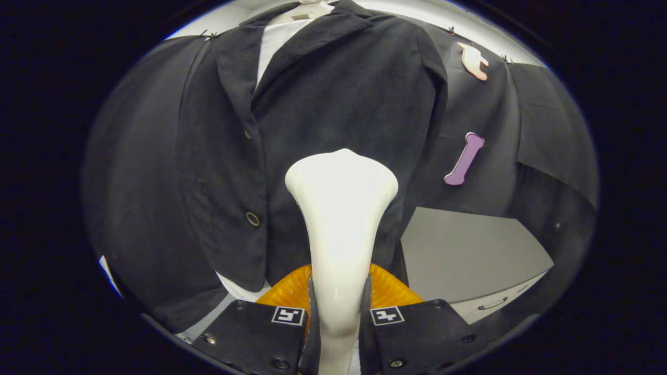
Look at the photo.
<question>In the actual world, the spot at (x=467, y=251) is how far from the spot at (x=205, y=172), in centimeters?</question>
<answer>48.8 centimeters</answer>
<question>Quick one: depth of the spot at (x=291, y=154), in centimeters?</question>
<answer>18.5 centimeters</answer>
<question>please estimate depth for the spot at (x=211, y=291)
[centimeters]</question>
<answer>94.0 centimeters</answer>
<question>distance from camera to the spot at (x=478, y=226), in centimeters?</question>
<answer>36.1 centimeters</answer>
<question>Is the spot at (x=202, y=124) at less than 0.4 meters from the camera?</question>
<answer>yes</answer>
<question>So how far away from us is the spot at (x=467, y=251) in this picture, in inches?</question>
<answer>10.5 inches</answer>
